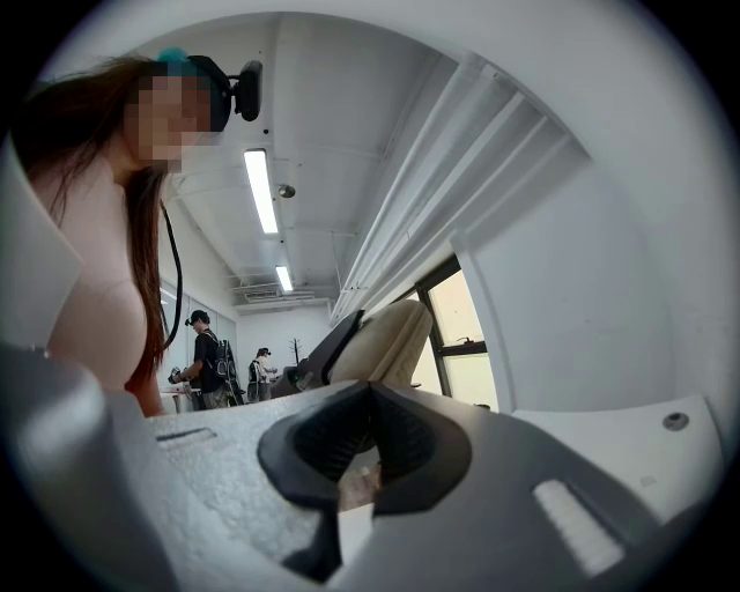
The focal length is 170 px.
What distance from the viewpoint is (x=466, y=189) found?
1.021m

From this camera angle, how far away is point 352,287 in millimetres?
2662

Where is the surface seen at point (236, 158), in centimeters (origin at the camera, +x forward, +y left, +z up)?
(147.5, 165.8, 166.9)

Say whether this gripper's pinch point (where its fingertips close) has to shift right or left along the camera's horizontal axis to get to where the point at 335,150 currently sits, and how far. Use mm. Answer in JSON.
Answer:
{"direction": "left", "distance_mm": 435}

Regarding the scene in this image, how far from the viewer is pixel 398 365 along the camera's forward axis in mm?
139

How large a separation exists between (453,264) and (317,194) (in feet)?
7.045

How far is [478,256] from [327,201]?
7.686 feet

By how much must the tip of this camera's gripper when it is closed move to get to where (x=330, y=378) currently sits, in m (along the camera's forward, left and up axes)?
(0.062, 0.037, -0.034)

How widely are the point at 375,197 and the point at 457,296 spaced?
5.658 ft

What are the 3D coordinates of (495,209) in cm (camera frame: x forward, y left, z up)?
(88.4, -76.0, 53.0)

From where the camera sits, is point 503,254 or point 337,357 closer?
point 337,357

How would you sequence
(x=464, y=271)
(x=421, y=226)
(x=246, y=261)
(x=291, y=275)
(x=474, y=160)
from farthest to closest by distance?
(x=291, y=275) > (x=246, y=261) > (x=421, y=226) > (x=464, y=271) > (x=474, y=160)

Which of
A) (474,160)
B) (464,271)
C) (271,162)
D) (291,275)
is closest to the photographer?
(474,160)

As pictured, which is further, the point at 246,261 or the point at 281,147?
the point at 246,261

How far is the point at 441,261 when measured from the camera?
166.7cm

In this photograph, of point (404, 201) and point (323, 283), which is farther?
point (323, 283)

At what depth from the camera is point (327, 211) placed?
2687 mm

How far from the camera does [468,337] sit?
5.036 feet

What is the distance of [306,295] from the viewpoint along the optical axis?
5.147 m

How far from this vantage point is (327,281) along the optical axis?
520.6 centimetres

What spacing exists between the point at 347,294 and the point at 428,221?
1.952 m

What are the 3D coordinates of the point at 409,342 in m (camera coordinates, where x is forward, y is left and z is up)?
(0.153, -0.034, -0.043)

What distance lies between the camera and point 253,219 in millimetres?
2483

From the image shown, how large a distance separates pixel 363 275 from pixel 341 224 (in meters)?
1.352

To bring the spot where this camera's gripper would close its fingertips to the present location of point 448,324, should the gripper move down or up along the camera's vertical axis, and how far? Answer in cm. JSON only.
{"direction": "down", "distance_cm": 26.1}

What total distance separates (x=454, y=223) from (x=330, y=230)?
98.28 inches

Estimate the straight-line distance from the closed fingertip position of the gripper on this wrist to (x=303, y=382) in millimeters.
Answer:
101
